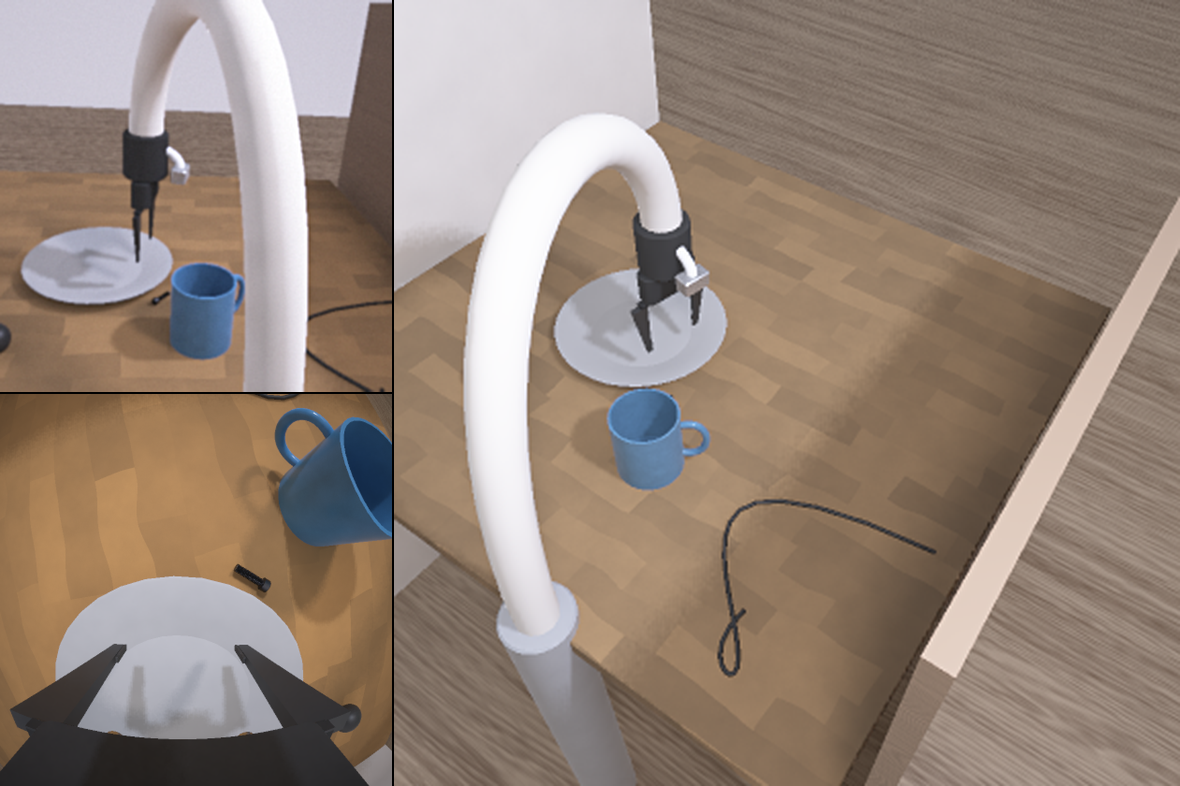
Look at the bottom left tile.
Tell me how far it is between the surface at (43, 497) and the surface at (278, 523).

Looks like 250 mm.

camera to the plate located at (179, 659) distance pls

About 194 mm from the camera.

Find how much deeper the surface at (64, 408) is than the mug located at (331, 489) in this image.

Approximately 46 mm.

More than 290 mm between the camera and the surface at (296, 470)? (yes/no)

no

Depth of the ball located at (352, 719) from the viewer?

Its depth is about 187 mm.

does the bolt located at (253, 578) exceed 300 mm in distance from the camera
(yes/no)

no

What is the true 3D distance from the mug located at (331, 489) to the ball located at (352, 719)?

~277 mm

